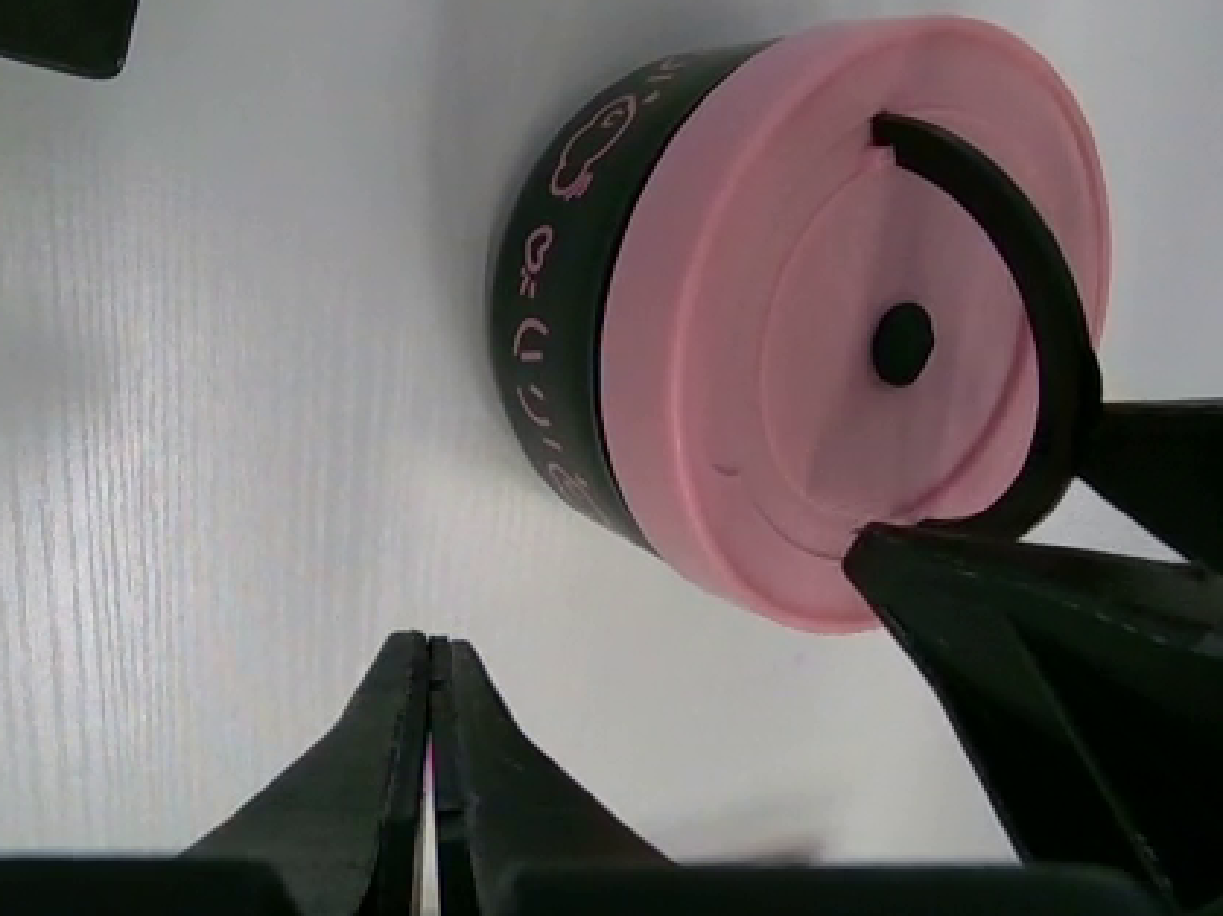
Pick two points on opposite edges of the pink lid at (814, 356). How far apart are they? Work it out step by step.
Actual size ≈ 11.9 cm
Endpoints: (686, 572), (1006, 33)
Size in the image = √((1006 - 686)² + (572 - 33)²) = 627 px
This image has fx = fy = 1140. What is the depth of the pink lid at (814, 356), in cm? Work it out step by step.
Depth = focal length · actual size / size in the image = 1140 · 11.9 / 627 = 21.6 cm
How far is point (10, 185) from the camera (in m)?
0.21
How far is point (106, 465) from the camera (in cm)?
23.2
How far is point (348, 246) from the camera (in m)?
0.24
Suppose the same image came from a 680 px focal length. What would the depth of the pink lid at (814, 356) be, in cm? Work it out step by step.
Depth = focal length · actual size / size in the image = 680 · 11.9 / 627 = 12.9 cm
